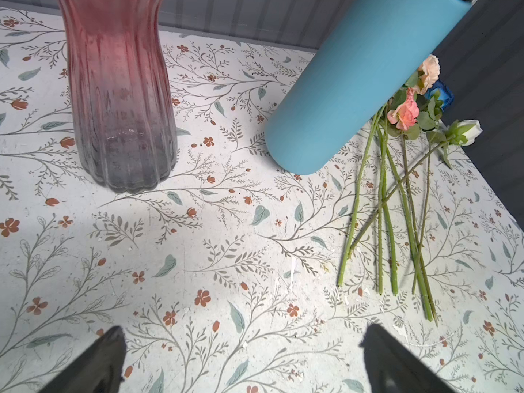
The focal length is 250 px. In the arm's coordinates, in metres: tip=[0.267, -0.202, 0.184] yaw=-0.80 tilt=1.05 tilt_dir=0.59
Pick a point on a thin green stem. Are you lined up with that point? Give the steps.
Thin green stem: at (372, 131)
Spot straight below the gripper: (191, 351)
Error right in the picture: about 0.282 m
Error up in the picture: about 0.319 m
Picture right, in the arm's axes = (cos(yaw), sin(yaw)) = (cos(-0.80), sin(-0.80)) = (0.697, -0.717)
Picture up, in the arm's axes = (-sin(yaw), cos(yaw)) = (0.717, 0.697)
Move = error right * picture right + error up * picture up = 0.282 * (0.697, -0.717) + 0.319 * (0.717, 0.697) = (0.425, 0.020) m
New position = tip + move = (0.267, -0.202) + (0.425, 0.020) = (0.692, -0.182) m
Distance to move = sqrt(0.425^2 + 0.020^2) = 0.425 m
Lined up (within 0.02 m)? 0.425 >= 0.02, so no
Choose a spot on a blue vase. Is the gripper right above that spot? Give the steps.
Blue vase: at (384, 38)
Spot straight below the gripper: (191, 351)
Error right in the picture: about 0.111 m
Error up in the picture: about 0.203 m
Picture right, in the arm's axes = (cos(yaw), sin(yaw)) = (cos(-0.80), sin(-0.80)) = (0.697, -0.717)
Picture up, in the arm's axes = (-sin(yaw), cos(yaw)) = (0.717, 0.697)
Move = error right * picture right + error up * picture up = 0.111 * (0.697, -0.717) + 0.203 * (0.717, 0.697) = (0.223, 0.062) m
New position = tip + move = (0.267, -0.202) + (0.223, 0.062) = (0.490, -0.140) m
Distance to move = sqrt(0.223^2 + 0.062^2) = 0.231 m
Lined up (within 0.02 m)? 0.231 >= 0.02, so no
